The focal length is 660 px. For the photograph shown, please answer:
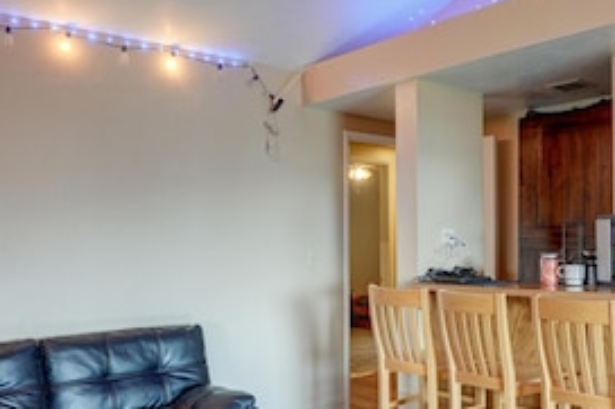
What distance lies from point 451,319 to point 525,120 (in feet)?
8.09

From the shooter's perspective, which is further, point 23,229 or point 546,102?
point 546,102

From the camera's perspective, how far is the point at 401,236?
4.30m

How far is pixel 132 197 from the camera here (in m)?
4.34

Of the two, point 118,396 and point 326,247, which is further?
point 326,247

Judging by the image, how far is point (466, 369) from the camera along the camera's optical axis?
128 inches

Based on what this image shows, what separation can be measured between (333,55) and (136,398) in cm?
273

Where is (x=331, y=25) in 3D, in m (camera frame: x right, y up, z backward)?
(0.19, 1.21, -4.64)

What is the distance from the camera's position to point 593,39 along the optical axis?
10.9ft

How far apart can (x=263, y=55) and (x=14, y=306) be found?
2304 mm

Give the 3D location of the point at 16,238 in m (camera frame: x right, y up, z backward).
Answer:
(-1.62, -0.21, -3.95)

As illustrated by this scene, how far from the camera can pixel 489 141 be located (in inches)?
218

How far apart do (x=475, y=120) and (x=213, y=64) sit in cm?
186

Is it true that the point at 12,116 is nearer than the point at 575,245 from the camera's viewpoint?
Yes

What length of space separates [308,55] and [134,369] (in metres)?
2.50

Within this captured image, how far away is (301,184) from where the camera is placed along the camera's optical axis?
5.06 meters

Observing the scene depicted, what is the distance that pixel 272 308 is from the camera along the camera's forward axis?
4.87 meters

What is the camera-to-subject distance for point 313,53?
490 cm

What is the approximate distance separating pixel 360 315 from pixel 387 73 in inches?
225

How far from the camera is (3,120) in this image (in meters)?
3.96

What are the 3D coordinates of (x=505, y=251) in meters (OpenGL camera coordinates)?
(1.70, -0.41, -5.47)
